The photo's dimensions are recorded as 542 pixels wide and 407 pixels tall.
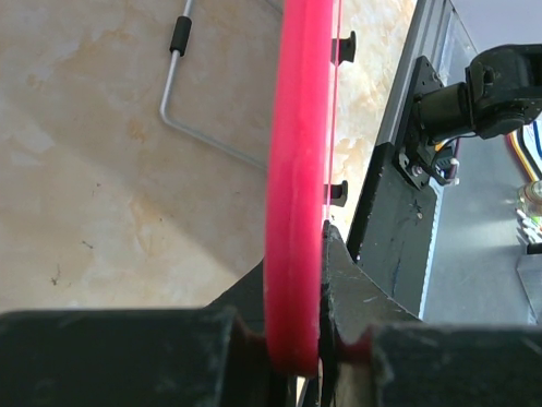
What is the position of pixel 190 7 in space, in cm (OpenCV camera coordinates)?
(-5.9, -14.3, 30.7)

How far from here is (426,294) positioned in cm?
47.0

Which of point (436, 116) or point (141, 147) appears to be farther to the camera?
point (436, 116)

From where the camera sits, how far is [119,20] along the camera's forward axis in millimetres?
267

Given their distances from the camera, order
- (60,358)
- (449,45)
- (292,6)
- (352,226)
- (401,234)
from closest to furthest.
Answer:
(60,358) < (292,6) < (352,226) < (401,234) < (449,45)

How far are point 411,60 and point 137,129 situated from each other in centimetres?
41.0

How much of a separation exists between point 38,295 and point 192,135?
0.132 metres

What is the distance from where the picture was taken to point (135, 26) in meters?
0.274

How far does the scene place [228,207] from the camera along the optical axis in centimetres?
30.3

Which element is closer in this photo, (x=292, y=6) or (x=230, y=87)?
(x=292, y=6)

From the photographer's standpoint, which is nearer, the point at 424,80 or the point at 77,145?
the point at 77,145

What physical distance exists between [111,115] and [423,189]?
373 mm

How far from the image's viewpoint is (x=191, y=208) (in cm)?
28.3

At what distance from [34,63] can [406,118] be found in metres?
0.388

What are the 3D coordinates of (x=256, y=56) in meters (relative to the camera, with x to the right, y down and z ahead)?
(-0.012, -0.121, 0.347)

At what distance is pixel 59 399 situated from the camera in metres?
0.033

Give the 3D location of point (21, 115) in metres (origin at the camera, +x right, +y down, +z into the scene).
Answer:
(-0.126, -0.045, 0.222)

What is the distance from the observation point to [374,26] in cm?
49.4

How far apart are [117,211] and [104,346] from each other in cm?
22.7

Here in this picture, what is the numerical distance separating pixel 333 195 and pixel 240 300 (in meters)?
0.285

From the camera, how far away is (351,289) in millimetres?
89

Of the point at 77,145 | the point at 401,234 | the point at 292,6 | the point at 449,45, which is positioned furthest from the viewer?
the point at 449,45

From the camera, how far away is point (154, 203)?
0.872ft
